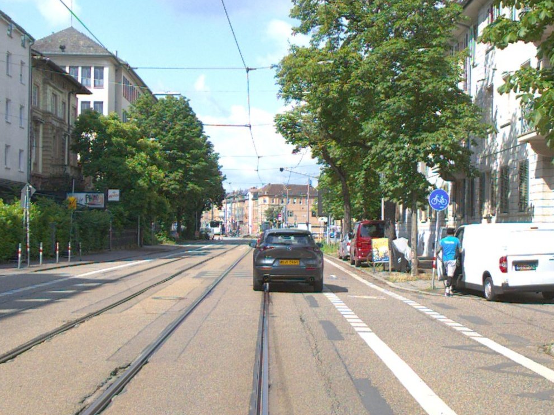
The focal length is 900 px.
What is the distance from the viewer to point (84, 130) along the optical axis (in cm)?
7118

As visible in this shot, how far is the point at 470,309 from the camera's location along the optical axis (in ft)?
60.1

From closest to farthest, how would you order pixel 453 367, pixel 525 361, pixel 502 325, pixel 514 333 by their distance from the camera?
pixel 453 367, pixel 525 361, pixel 514 333, pixel 502 325

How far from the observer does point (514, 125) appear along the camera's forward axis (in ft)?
108

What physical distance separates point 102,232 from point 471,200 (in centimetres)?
2745

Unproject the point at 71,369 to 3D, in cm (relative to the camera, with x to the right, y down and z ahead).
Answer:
(-221, 166, 973)

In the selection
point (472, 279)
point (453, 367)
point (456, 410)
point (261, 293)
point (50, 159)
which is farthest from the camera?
point (50, 159)

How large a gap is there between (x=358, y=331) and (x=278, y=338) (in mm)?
1544

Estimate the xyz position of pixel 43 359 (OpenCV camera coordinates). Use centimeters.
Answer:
(-270, 168, 1042)

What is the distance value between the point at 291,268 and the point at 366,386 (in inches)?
510

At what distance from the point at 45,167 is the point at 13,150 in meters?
8.37

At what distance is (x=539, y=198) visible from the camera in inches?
1169

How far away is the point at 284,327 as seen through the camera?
14.2 m

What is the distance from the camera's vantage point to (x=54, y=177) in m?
63.1

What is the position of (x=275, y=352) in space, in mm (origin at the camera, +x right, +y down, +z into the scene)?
(-17, 1755, 11416)

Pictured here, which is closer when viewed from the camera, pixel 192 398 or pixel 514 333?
pixel 192 398

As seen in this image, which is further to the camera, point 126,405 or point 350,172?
point 350,172

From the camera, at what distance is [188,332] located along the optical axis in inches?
524

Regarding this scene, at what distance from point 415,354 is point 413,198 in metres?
19.4

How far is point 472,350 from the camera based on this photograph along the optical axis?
1185 centimetres

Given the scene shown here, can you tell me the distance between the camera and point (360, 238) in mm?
39212

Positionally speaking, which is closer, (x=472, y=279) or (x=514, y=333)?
(x=514, y=333)

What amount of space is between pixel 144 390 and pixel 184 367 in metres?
1.44
